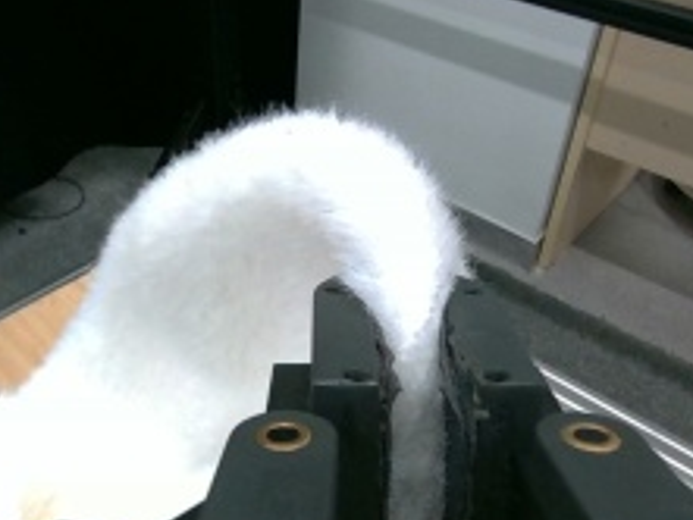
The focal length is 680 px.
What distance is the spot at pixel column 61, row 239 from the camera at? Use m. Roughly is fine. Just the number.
1.6
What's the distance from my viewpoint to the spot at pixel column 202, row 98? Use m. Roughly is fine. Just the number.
1.6
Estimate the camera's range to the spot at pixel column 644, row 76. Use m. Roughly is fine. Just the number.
1.2
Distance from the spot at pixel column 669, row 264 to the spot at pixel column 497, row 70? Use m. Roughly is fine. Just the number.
0.6
